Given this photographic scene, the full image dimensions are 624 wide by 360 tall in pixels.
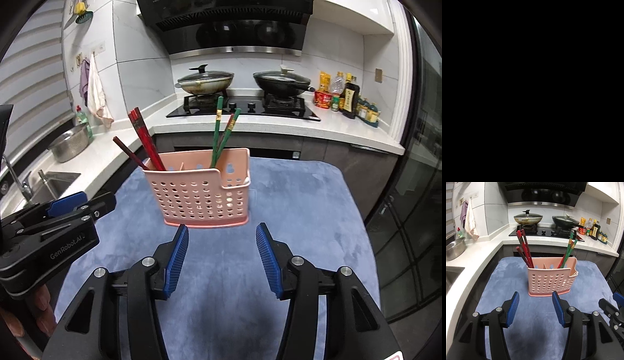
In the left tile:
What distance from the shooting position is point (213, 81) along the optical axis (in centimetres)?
74.0

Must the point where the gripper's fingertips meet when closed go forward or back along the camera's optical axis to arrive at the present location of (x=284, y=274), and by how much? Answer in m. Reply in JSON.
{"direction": "back", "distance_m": 0.058}

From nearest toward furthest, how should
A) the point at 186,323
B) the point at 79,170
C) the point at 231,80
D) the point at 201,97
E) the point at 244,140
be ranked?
the point at 186,323
the point at 79,170
the point at 244,140
the point at 231,80
the point at 201,97

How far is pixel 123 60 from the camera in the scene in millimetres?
562

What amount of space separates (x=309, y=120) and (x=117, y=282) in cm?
83.8

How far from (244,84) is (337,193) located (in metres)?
0.991

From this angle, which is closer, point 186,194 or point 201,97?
point 186,194

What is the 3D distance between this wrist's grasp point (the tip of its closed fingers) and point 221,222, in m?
0.221

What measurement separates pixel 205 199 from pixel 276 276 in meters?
0.238

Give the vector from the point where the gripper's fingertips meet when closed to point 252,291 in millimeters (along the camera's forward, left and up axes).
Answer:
(117, -49, -140)

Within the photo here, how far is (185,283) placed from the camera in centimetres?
26.5

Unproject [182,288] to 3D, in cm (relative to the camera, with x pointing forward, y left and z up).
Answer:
(25.6, 6.9, -18.0)

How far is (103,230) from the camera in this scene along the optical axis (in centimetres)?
35.6

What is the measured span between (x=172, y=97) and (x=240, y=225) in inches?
44.04

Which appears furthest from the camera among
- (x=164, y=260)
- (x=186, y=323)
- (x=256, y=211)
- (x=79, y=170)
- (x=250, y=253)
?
(x=79, y=170)

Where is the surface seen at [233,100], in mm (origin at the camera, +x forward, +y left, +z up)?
(955, -69, 524)

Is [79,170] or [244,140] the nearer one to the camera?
[79,170]

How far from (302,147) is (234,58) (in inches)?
30.80

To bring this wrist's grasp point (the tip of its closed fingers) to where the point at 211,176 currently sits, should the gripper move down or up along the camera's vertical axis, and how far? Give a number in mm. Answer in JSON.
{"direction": "up", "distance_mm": 53}

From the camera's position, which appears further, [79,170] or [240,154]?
[79,170]

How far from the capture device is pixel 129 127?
0.741 metres

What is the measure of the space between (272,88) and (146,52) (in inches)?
29.83

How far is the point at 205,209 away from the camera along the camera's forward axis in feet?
1.049

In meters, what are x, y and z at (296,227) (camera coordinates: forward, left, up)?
(0.333, -0.159, -0.089)

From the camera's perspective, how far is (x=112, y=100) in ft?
2.152

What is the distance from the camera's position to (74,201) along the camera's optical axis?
0.137m

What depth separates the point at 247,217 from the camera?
36.2cm
